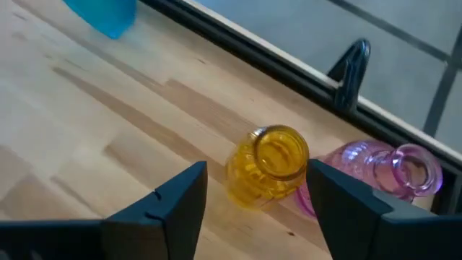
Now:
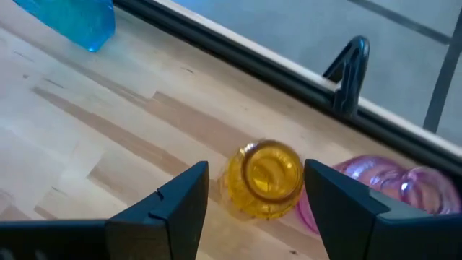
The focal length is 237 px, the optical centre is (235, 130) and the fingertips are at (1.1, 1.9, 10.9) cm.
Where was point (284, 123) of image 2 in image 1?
[288, 114]
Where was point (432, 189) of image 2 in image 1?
[420, 168]
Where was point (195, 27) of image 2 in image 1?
[212, 23]
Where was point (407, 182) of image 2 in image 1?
[397, 158]
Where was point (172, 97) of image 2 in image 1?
[185, 85]
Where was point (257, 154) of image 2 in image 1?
[267, 137]
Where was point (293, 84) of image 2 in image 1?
[299, 80]
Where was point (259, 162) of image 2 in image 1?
[268, 144]
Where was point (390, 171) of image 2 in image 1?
[382, 151]
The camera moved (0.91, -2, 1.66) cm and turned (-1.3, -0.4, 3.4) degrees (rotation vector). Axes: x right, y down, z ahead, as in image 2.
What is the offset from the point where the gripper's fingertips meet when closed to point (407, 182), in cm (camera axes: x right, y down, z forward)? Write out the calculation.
Match in image 1: (397, 158)
Lens distortion: small
Without the rotation = (397, 158) rotated by (1.3, 0.4, -3.4) degrees = (400, 143)
Parallax in y = 143 − 182 = -39 px
Pixels from centre = 143 − 130 = 13 px
Depth = (focal length × move down − pixels from centre × move ahead) / parallax = (237 × (-2) − 13 × 1.66) / (-39) = (-474 − 21.58) / (-39) = -495.58 / (-39) = 12.7 cm
Right of the camera ≈ 9.4 cm
Down from the camera ≈ 2.8 cm
From the fingertips = (right, down, depth) − fingertips = (9.4, 2.8, 12.7) − (1.1, 1.9, 10.9) = (8.3, 0.9, 1.8) cm
Is that point where the fingertips would close? no
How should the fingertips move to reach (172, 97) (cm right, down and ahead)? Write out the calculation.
Match in image 1: (185, 85)
Lens distortion: small
Without the rotation = (185, 85) rotated by (1.3, 0.4, -3.4) degrees = (184, 82)
Parallax in y = 82 − 97 = -15 px
Pixels from centre = 82 − 130 = -48 px
Depth = (focal length × move down − pixels from centre × move ahead) / parallax = (237 × (-2) − (-48) × 1.66) / (-15) = (-474 − (-79.68)) / (-15) = -394.32 / (-15) = 26.3 cm
Right of the camera = (x − centre x) × depth / focal length = (172 − 235) × 26.3 / 237 = -7.0 cm
Down from the camera = (y − centre y) × depth / focal length = (97 − 130) × 26.3 / 237 = -3.7 cm
From the fingertips = (right, down, depth) − fingertips = (-7.0, -3.7, 26.3) − (1.1, 1.9, 10.9) = (-8.1, -5.6, 15.4) cm
Is that point where the fingertips would close? no
